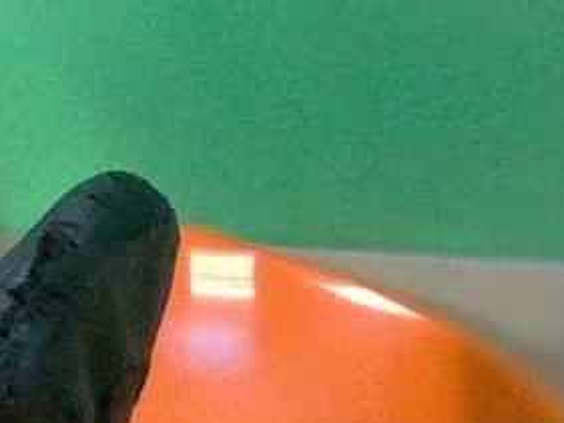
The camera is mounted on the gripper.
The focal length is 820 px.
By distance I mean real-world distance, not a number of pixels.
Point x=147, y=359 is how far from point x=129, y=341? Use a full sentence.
Point x=129, y=341 and point x=147, y=359 are 9 mm apart.
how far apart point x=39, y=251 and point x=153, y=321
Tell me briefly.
Straight-line distance, point x=39, y=251 to point x=153, y=321: 21 mm.
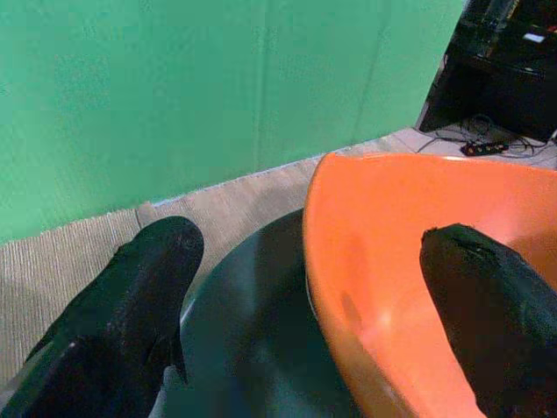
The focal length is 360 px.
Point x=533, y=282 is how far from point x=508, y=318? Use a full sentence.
Point x=508, y=318 and point x=533, y=282 are 9 mm apart.
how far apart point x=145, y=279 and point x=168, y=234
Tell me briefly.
Straight-line distance, point x=145, y=279 to point x=168, y=234: 18 mm.
